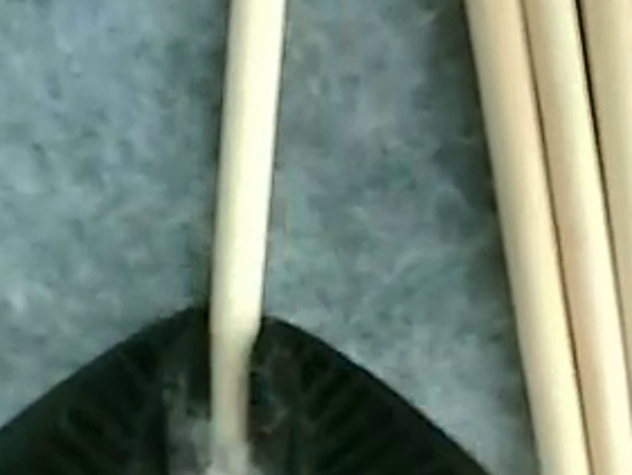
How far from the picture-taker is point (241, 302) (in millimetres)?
117

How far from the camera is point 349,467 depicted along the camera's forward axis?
0.10 meters

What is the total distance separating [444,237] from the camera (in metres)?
0.12

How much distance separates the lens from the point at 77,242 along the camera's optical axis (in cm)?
11.7

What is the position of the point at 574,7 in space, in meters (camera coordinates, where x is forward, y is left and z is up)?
(0.110, -0.028, 0.025)

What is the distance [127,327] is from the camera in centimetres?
12.0

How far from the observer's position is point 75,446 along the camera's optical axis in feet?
0.33

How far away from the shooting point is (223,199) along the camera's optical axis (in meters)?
0.11

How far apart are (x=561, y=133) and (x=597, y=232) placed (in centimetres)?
1.2

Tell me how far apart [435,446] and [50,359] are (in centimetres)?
4.8

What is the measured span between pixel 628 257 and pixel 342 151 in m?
0.04

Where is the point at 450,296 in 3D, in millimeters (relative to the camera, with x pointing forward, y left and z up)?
(121, -16, -7)

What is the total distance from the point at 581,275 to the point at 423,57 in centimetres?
3.1

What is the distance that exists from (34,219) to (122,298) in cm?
1.4

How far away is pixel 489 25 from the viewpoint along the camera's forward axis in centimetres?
10.9

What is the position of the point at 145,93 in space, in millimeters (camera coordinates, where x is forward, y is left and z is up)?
(112, 19, 16)

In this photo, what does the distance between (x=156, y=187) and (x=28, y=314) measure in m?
0.02

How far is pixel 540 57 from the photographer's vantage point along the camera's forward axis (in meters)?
0.11
